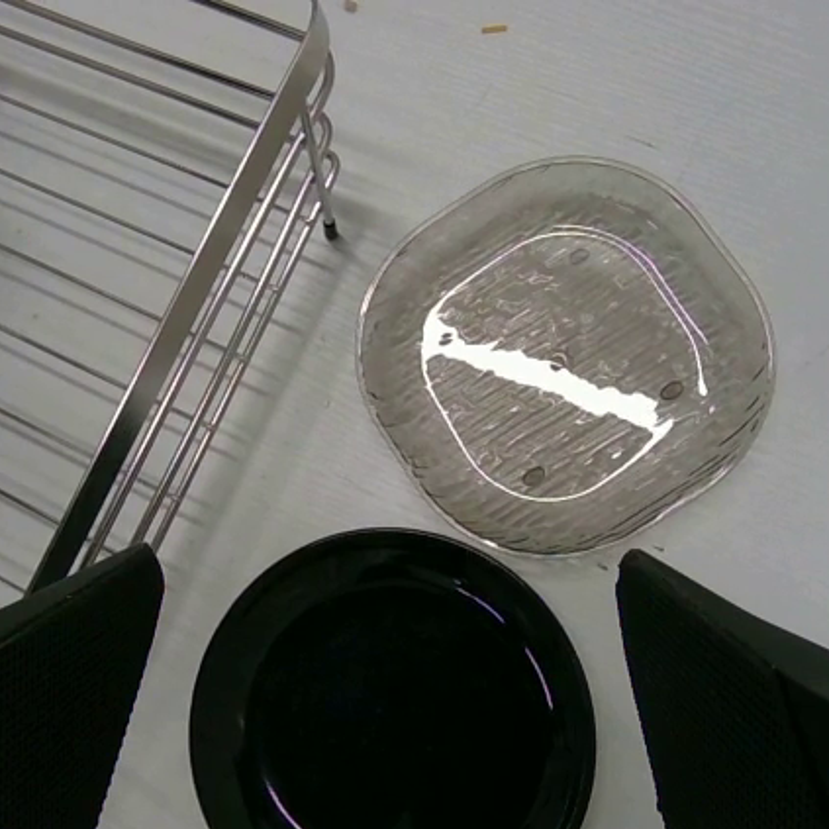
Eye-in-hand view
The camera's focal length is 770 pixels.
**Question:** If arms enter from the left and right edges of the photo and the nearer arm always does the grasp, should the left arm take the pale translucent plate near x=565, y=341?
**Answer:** no

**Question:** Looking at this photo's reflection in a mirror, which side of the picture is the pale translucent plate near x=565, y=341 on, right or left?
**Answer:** left

